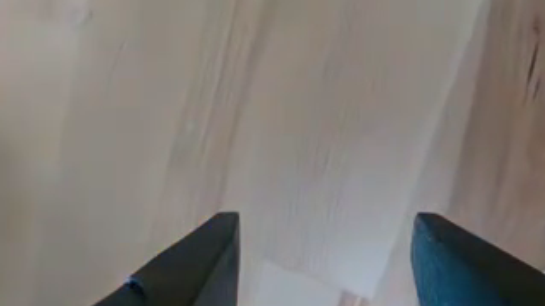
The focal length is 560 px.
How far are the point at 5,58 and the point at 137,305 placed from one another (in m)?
0.184

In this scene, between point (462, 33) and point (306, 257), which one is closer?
point (462, 33)

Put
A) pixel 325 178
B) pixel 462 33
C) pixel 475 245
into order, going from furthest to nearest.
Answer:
pixel 325 178 → pixel 462 33 → pixel 475 245

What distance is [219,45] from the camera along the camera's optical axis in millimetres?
198

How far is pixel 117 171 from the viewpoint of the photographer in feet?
0.714

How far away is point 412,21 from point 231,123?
0.072 meters

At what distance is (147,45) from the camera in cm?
20.4

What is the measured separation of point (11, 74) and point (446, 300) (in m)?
0.194

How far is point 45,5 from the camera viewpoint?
21.1 centimetres

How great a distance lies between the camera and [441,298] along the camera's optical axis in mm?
92

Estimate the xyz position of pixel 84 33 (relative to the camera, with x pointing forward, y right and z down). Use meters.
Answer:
(0.209, -0.071, -0.045)

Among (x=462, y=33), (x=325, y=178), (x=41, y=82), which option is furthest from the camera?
(x=41, y=82)

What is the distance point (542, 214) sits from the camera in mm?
182

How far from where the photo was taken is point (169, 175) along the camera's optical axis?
21.2cm

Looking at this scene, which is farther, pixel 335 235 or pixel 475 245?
pixel 335 235

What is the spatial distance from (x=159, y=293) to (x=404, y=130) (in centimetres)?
13.3

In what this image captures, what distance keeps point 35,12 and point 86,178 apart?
67 millimetres

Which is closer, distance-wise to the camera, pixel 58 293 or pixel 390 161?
pixel 390 161

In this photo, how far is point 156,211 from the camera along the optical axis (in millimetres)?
216

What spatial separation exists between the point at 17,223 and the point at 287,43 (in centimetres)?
13.7

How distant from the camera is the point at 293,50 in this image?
19.2cm

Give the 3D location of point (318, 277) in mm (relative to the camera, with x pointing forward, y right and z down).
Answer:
(205, 17, 46)

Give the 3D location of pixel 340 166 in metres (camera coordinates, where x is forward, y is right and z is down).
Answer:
(0.195, 0.024, 0.005)
